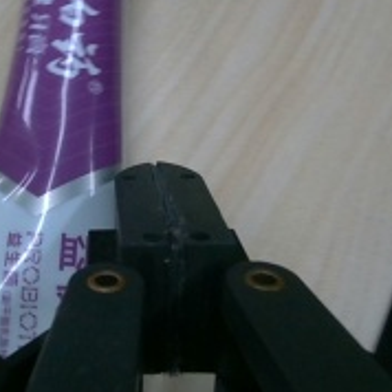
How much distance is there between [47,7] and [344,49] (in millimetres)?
92

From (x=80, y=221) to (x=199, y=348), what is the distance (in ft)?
0.11

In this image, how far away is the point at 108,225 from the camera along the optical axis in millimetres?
95

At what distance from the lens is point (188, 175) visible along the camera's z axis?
10.2 centimetres

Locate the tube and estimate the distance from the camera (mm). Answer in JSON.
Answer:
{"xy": [62, 71], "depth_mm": 115}

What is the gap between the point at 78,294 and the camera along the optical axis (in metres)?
0.07

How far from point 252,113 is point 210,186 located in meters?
0.03

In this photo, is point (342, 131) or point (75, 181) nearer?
point (75, 181)

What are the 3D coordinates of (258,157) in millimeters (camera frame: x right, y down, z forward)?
(17, -11, 137)

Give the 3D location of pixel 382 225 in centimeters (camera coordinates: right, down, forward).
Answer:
(4.8, 0.8, 13.5)

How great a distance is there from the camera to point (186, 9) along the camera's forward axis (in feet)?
0.51

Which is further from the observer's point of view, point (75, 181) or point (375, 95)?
point (375, 95)

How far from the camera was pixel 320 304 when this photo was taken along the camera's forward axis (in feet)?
0.23

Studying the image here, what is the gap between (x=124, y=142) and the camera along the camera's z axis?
134 mm

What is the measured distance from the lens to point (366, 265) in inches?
5.13

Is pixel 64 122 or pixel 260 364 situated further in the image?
pixel 64 122

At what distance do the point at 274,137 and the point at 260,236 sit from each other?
3.0 cm

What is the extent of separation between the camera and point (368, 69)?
0.15 meters
